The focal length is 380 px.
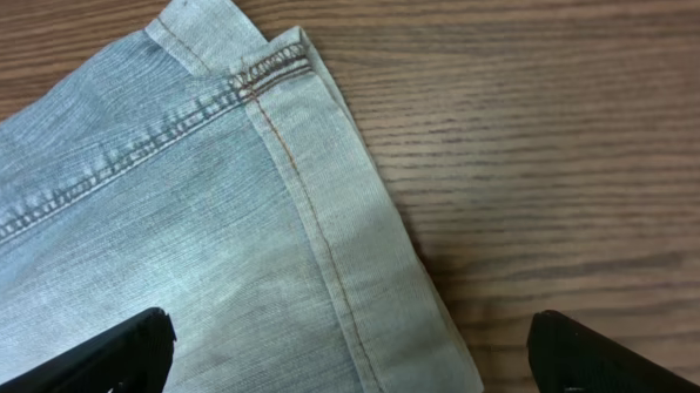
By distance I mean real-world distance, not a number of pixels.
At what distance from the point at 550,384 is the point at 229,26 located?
0.17 m

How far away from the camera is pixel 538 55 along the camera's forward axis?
0.15 metres

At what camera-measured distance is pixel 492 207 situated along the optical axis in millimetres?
148

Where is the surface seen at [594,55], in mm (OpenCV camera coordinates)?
(95, -55, 145)

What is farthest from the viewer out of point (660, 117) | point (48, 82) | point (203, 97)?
point (48, 82)

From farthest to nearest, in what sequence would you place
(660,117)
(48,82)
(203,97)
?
(48,82) > (203,97) > (660,117)

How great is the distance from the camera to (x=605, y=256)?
0.457ft

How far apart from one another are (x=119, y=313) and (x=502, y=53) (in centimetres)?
19.7

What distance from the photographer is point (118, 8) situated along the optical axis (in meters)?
0.19

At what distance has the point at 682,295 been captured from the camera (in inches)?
5.27

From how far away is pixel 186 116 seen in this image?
6.65 inches

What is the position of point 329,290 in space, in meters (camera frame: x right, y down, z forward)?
(-0.008, 0.037, 0.152)

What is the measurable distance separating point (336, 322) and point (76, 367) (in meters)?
0.10

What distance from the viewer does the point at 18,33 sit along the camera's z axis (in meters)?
0.20

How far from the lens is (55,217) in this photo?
177 mm

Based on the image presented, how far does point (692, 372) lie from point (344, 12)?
18.9 cm

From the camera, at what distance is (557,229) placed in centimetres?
14.3

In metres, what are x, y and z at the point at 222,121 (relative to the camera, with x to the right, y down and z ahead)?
(-0.056, -0.033, 0.167)

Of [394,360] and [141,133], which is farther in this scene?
[141,133]

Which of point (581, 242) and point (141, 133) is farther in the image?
point (141, 133)

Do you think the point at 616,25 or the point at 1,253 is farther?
the point at 1,253

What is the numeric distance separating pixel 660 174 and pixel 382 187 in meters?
0.10

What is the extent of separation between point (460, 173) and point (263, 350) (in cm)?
10.7
